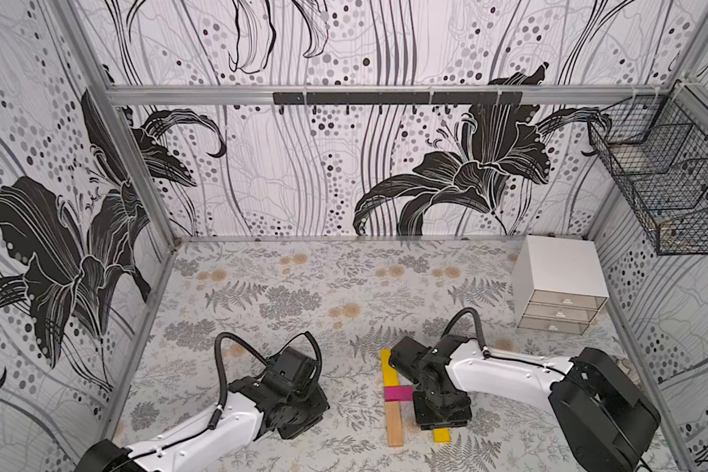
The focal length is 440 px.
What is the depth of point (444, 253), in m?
1.21
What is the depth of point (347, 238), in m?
1.27
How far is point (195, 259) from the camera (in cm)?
119.4
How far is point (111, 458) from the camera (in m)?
0.44
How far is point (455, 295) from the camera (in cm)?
111.2
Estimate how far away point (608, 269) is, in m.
1.21
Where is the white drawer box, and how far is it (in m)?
(562, 291), 0.922 m
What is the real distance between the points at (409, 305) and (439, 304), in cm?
7.5
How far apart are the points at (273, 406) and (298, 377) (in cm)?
8.4
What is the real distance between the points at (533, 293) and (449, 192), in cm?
36.4
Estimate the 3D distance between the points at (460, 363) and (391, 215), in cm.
66.3
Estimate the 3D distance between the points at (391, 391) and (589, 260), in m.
0.53
